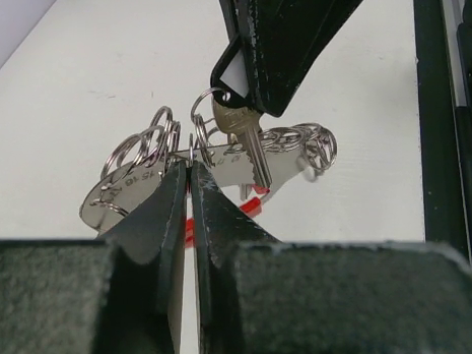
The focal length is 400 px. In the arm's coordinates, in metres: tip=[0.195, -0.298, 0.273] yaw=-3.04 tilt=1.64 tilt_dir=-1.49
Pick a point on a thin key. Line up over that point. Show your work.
Thin key: at (239, 122)
Spot straight below the gripper: (277, 350)
Gap right in the image: about 0.021 m, ignoring height (the point only appears left of the landing spot because of the viewpoint)
Gap up in the image: about 0.024 m
Image right, in the arm's axes = (cos(yaw), sin(yaw)) = (cos(-3.04), sin(-3.04)) = (-0.995, -0.101)
Image up, in the arm's axes = (-sin(yaw), cos(yaw)) = (0.101, -0.995)
Move = gap right * image right + gap up * image up = 0.021 * (-0.995, -0.101) + 0.024 * (0.101, -0.995) = (-0.018, -0.026) m
New position = tip + move = (0.195, -0.298) + (-0.018, -0.026) = (0.177, -0.324) m
Distance to move = sqrt((-0.018)^2 + (-0.026)^2) = 0.032 m
Lined up before moving (within 0.02 m)? 0.032 >= 0.02, so no
